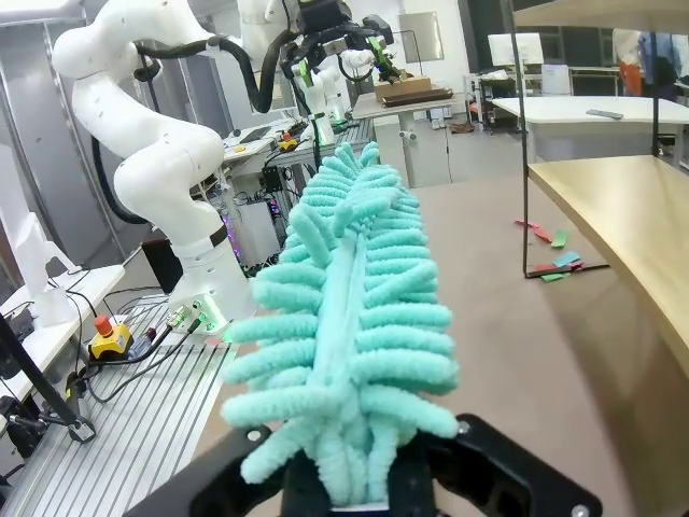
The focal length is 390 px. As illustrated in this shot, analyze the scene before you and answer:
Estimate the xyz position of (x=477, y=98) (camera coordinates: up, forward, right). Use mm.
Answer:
(2158, 4386, 1664)

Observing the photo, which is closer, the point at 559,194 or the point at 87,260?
the point at 559,194

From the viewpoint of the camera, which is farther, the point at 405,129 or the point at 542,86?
the point at 542,86

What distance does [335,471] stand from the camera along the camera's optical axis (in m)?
0.080

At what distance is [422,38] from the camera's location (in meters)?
4.550

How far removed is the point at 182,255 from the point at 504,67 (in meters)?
4.844

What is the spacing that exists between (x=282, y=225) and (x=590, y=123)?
1.808m

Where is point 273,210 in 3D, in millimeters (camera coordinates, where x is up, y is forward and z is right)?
(366, 2371, -448)

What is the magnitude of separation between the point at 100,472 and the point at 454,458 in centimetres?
66.6

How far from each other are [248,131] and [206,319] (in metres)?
2.203

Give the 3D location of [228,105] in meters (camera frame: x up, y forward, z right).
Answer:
(2.420, 5.190, -1.724)

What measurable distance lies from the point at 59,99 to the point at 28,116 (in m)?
0.390

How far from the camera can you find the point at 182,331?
747mm

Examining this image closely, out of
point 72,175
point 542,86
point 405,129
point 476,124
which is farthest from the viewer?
point 476,124

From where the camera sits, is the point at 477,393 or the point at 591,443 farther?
the point at 477,393

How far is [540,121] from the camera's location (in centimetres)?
128.3

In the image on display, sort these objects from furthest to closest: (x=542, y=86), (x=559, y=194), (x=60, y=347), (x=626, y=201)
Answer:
(x=542, y=86) > (x=60, y=347) > (x=559, y=194) > (x=626, y=201)

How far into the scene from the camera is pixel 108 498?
0.452 metres

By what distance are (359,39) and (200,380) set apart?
0.626m

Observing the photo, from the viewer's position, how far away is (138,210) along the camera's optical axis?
602 millimetres

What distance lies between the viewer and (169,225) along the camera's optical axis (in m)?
0.655

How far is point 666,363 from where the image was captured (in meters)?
0.309

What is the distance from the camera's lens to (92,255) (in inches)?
114.86
